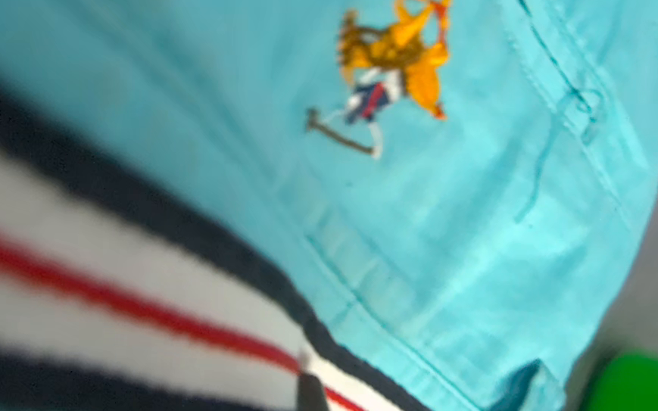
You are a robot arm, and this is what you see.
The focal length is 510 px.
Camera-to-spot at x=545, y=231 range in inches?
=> around 7.5 inches
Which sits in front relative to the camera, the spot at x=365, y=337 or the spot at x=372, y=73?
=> the spot at x=372, y=73
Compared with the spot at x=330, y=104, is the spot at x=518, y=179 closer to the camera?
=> no
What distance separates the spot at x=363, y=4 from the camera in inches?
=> around 3.6 inches
